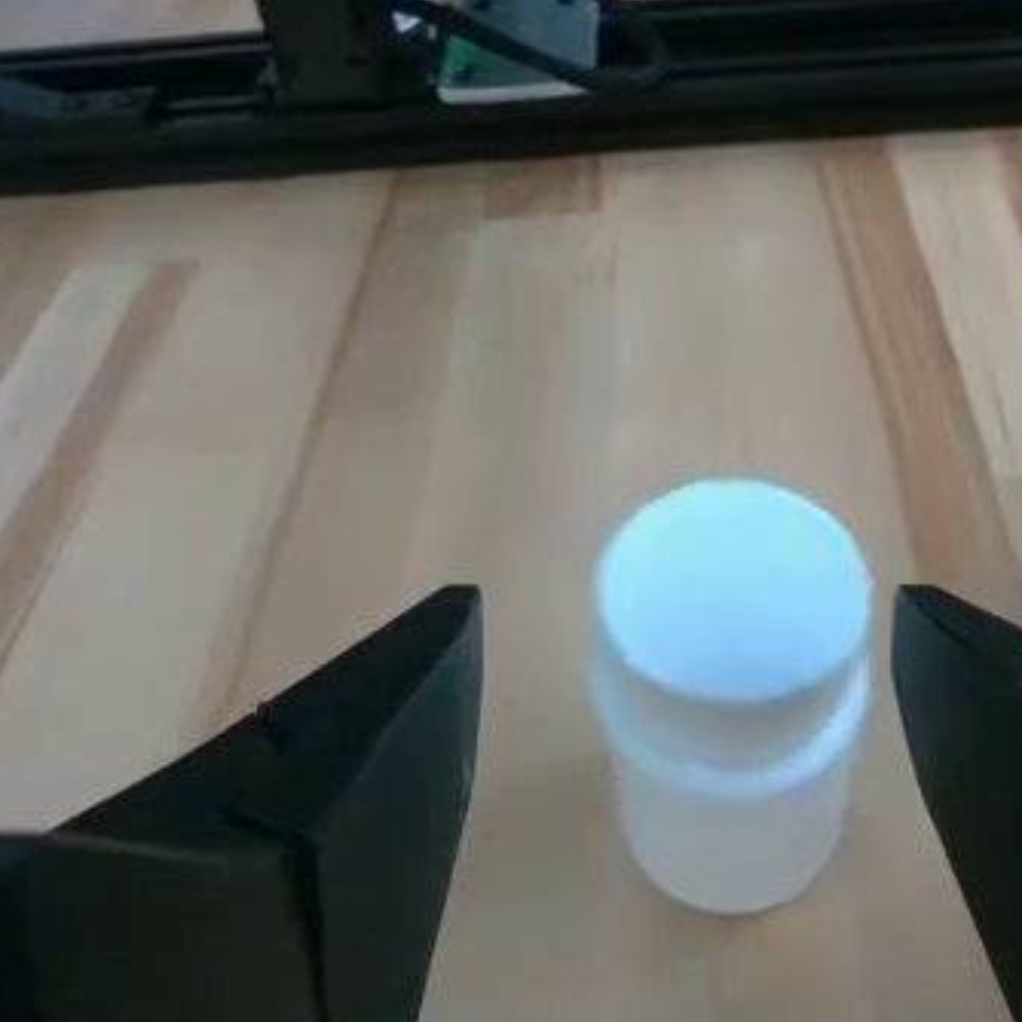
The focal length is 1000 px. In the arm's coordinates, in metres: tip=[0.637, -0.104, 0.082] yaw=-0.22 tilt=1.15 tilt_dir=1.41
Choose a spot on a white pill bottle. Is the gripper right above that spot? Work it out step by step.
White pill bottle: at (729, 693)
Going straight down, the gripper lands at: (718, 748)
Offset right in the picture ≈ 0.002 m
Offset up in the picture ≈ 0.002 m
Picture right, in the arm's axes = (cos(yaw), sin(yaw)) = (cos(-0.22), sin(-0.22)) = (0.976, -0.218)
Picture up, in the arm's axes = (-sin(yaw), cos(yaw)) = (0.218, 0.976)
Move = offset right × picture right + offset up × picture up = 0.002 × (0.976, -0.218) + 0.002 × (0.218, 0.976) = (0.002, 0.002) m
Target = tip + move = (0.637, -0.104) + (0.002, 0.002) = (0.639, -0.102) m
Length of the move = √(0.002² + 0.002²) = 0.003 m
Lined up (within 0.02 m)? 0.003 < 0.02, so yes
